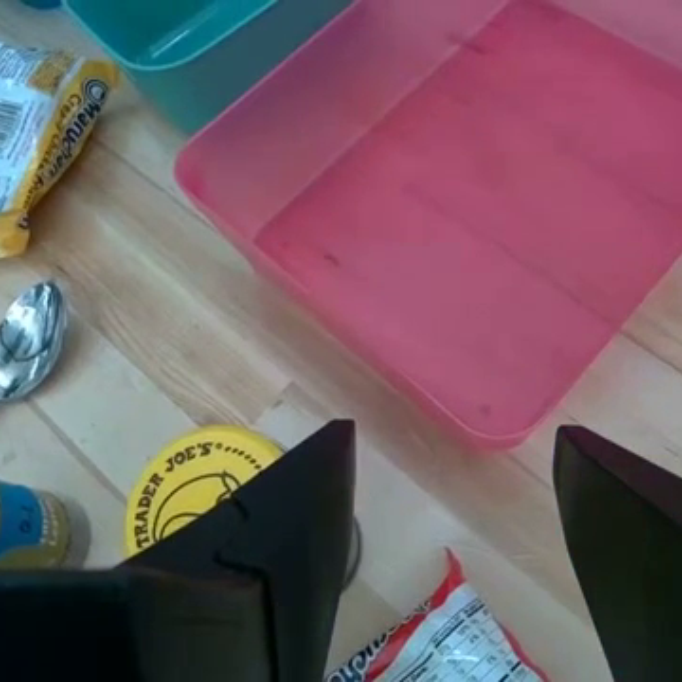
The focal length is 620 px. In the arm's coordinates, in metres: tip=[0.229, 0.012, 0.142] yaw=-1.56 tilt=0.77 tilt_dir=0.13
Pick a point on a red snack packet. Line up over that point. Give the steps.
Red snack packet: pixel (429, 635)
Spot straight below the gripper: (470, 541)
Gap right in the image ≈ -0.015 m
Gap up in the image ≈ -0.034 m
Image right, in the arm's axes = (cos(yaw), sin(yaw)) = (cos(-1.56), sin(-1.56)) = (0.011, -1.000)
Image up, in the arm's axes = (-sin(yaw), cos(yaw)) = (1.000, 0.011)
Move = gap right × image right + gap up × image up = -0.015 × (0.011, -1.000) + (-0.034) × (1.000, 0.011) = (-0.034, 0.015) m
Target = tip + move = (0.229, 0.012) + (-0.034, 0.015) = (0.195, 0.027) m
Length of the move = √((-0.034)² + 0.015²) = 0.037 m
Lined up before moving (within 0.02 m)? 0.037 ≥ 0.02, so no
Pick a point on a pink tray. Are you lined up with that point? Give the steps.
Pink tray: pixel (552, 209)
Spot straight below the gripper: (470, 541)
Gap right in the image ≈ 0.048 m
Gap up in the image ≈ 0.159 m
Image right, in the arm's axes = (cos(yaw), sin(yaw)) = (cos(-1.56), sin(-1.56)) = (0.011, -1.000)
Image up, in the arm's axes = (-sin(yaw), cos(yaw)) = (1.000, 0.011)
Move = gap right × image right + gap up × image up = 0.048 × (0.011, -1.000) + 0.159 × (1.000, 0.011) = (0.160, -0.046) m
Target = tip + move = (0.229, 0.012) + (0.160, -0.046) = (0.389, -0.034) m
Length of the move = √(0.160² + (-0.046)²) = 0.166 m
Lined up (within 0.02 m)? 0.166 ≥ 0.02, so no
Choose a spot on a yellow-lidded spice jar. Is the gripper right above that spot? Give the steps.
Yellow-lidded spice jar: pixel (197, 485)
Spot straight below the gripper: (470, 541)
Gap right in the image ≈ -0.069 m
Gap up in the image ≈ 0.004 m
Image right, in the arm's axes = (cos(yaw), sin(yaw)) = (cos(-1.56), sin(-1.56)) = (0.011, -1.000)
Image up, in the arm's axes = (-sin(yaw), cos(yaw)) = (1.000, 0.011)
Move = gap right × image right + gap up × image up = -0.069 × (0.011, -1.000) + 0.004 × (1.000, 0.011) = (0.003, 0.069) m
Target = tip + move = (0.229, 0.012) + (0.003, 0.069) = (0.232, 0.081) m
Length of the move = √(0.003² + 0.069²) = 0.069 m
Lined up (within 0.02 m)? 0.069 ≥ 0.02, so no
